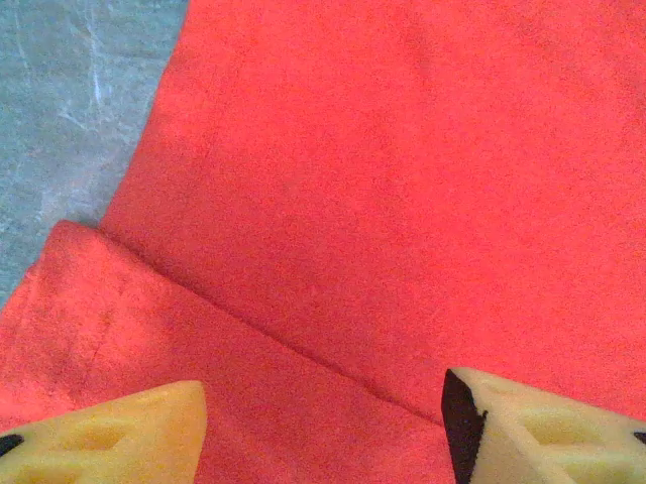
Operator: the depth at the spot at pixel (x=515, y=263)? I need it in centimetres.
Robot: 12.9
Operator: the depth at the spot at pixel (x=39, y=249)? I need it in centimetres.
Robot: 11.3
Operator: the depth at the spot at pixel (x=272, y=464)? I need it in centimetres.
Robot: 12.6
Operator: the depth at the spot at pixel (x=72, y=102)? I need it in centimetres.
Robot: 11.0
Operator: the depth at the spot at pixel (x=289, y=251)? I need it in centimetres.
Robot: 12.1
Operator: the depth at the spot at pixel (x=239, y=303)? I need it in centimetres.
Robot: 12.0
